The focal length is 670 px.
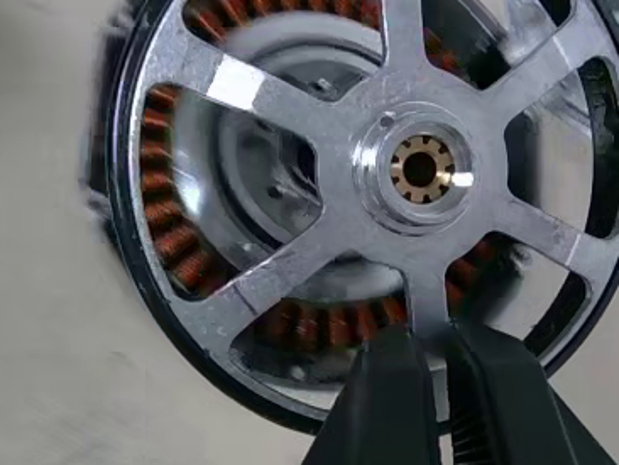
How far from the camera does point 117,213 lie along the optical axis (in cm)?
9.3

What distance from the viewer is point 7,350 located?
134 millimetres

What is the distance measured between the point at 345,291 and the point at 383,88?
0.144 ft

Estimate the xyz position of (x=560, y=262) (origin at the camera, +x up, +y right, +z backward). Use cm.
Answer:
(-0.5, 3.8, -9.8)

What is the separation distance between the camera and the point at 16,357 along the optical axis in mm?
134

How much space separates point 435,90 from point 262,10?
0.179ft

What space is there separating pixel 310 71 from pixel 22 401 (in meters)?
0.09

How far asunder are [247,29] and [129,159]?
52 mm

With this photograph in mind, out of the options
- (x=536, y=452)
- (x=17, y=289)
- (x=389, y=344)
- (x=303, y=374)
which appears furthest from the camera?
(x=17, y=289)

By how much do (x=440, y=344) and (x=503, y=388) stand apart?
0.02m

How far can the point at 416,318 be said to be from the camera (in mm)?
94

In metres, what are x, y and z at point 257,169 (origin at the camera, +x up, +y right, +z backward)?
(0.011, -0.009, -0.125)

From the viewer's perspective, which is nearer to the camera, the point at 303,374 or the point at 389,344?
the point at 389,344

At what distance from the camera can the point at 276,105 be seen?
0.09 meters

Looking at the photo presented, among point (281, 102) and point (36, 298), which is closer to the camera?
point (281, 102)

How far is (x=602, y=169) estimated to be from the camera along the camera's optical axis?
0.10 metres

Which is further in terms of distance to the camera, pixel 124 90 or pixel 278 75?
pixel 278 75

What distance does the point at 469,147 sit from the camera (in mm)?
92

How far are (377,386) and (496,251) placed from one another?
67mm

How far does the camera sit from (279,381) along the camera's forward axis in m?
0.11

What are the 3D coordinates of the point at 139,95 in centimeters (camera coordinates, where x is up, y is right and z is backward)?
(1.7, -2.1, -8.7)

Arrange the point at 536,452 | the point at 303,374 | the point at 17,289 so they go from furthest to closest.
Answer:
the point at 17,289, the point at 303,374, the point at 536,452

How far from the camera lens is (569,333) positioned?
0.10 m
